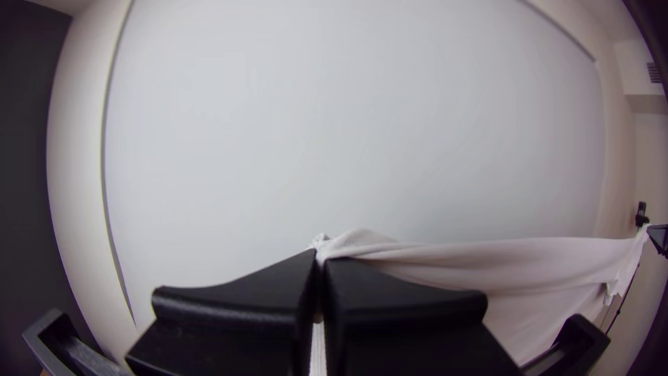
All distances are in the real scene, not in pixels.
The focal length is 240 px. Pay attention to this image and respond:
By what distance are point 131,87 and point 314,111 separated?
50.7 centimetres

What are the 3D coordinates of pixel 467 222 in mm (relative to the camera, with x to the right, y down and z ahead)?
(328, 71, 457)

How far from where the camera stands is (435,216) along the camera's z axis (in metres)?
0.461

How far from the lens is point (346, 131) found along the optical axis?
0.442 m

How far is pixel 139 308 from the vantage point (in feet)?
1.895

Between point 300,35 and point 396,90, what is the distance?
8.77 inches

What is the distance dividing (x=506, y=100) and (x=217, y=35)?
0.668m

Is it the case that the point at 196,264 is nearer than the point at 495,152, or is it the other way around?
the point at 495,152

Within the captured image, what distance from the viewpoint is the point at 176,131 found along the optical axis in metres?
0.465

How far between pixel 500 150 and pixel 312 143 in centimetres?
41.9

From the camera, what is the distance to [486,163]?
42.9 centimetres

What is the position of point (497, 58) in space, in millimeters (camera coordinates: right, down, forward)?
(415, -306, 377)

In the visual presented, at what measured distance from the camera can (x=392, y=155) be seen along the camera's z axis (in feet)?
1.456

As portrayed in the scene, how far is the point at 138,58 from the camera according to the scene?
0.436 meters

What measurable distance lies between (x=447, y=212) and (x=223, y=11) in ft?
2.212

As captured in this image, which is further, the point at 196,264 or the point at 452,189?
the point at 196,264

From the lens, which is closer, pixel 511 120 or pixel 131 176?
pixel 511 120

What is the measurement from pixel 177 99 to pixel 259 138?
0.234 m

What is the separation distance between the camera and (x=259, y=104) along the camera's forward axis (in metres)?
0.443

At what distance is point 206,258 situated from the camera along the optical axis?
0.514 metres

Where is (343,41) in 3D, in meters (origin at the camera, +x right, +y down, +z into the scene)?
(0.048, -0.295, 0.408)
